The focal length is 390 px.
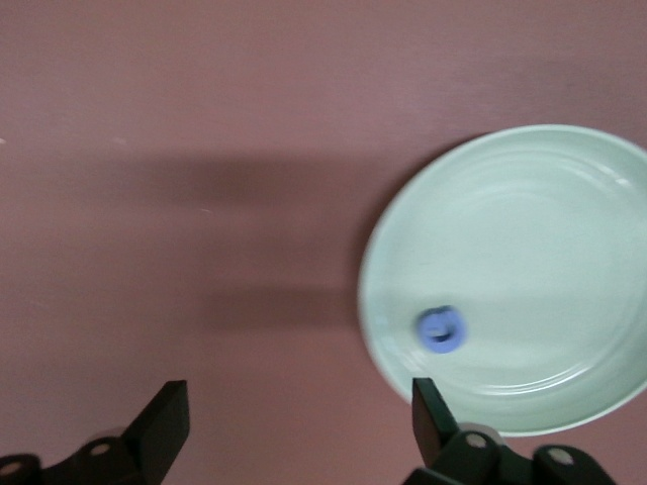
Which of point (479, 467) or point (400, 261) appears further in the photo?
point (400, 261)

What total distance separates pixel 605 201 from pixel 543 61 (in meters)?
0.09

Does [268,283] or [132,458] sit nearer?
[132,458]

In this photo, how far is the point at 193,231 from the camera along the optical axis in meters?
0.26

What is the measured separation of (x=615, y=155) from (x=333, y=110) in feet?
0.53

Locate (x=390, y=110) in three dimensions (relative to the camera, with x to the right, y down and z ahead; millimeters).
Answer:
(39, -80, 234)

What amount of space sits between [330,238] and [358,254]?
0.02 metres

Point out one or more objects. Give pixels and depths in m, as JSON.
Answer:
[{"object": "small blue letter", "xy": [443, 328], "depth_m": 0.258}, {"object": "mint green plate", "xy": [525, 232], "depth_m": 0.244}]

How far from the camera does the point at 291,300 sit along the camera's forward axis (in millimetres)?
267

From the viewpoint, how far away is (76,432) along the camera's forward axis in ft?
0.99

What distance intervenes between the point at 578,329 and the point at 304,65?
244mm

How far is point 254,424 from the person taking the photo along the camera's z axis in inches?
11.53

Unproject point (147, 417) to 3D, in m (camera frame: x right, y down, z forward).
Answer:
(-0.055, 0.054, 0.120)

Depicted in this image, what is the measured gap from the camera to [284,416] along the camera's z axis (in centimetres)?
28.9

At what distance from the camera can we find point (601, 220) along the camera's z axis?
23.9 centimetres

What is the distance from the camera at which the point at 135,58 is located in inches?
9.18

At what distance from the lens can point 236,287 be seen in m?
0.27

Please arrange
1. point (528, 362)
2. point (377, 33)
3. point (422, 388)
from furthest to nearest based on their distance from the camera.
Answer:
point (528, 362), point (377, 33), point (422, 388)
